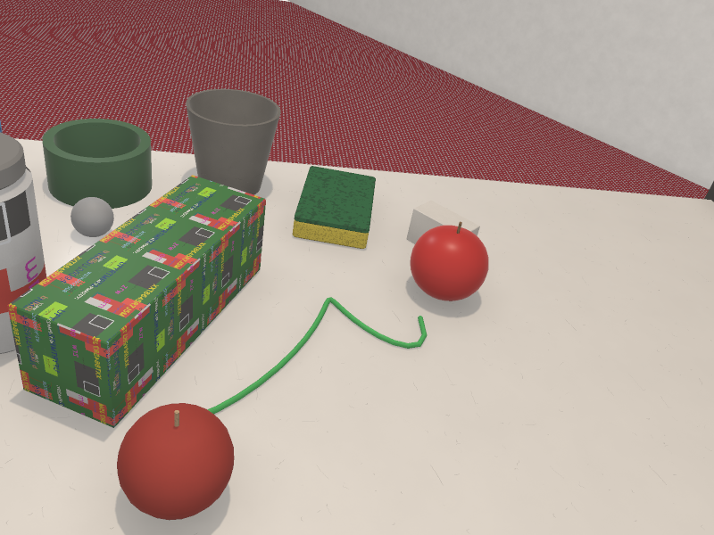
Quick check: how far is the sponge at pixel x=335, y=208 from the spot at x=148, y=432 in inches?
About 12.9 inches apart.

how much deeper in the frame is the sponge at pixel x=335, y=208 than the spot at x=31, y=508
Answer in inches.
Something like 10.6 inches.

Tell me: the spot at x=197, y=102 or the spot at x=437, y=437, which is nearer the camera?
The spot at x=437, y=437 is the nearer one.

